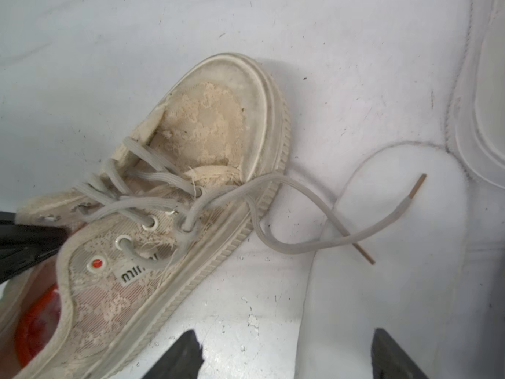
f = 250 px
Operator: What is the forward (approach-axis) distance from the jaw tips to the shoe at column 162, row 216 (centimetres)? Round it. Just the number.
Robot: 7
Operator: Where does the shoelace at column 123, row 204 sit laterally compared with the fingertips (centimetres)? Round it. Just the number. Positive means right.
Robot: -9
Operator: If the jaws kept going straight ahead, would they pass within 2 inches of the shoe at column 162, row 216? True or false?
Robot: False
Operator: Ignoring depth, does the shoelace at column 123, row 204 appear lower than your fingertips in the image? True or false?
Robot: False
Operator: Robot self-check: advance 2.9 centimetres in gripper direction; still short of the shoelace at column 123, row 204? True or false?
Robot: True
